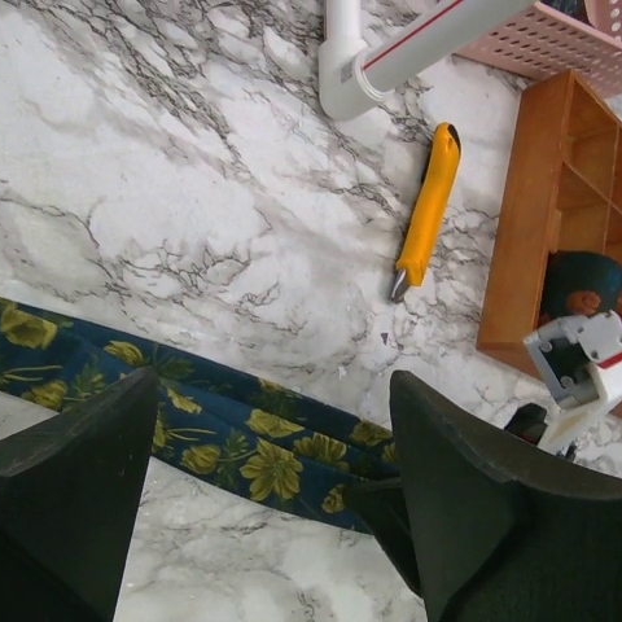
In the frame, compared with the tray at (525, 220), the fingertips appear lower.
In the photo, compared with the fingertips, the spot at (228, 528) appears lower.
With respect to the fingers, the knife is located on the right.
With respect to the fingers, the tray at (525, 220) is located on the right.
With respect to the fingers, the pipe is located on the right.
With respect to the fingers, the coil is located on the right.
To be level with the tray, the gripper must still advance 10 inches.
